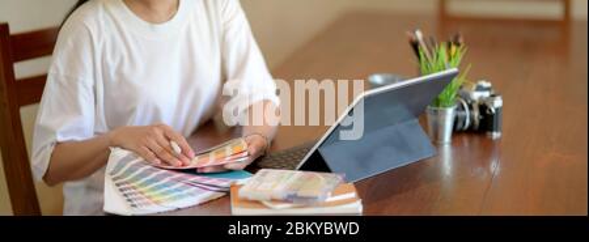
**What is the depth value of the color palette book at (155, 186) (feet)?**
approximately 6.9 ft

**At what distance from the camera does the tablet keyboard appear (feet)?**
approximately 7.5 ft

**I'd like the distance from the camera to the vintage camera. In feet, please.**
approximately 7.9 ft

